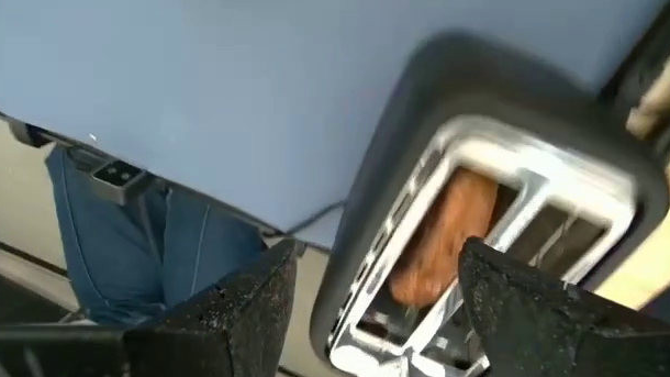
The distance between the lens and the toaster at pixel (x=427, y=112) is 7 inches.
From where the picture was taken, the surface at (x=304, y=11) is about 13 inches away.
The distance from the camera to the surface at (x=129, y=146) is 18 inches.
In this image, the depth of the surface at (x=368, y=340) is roughly 10 inches.
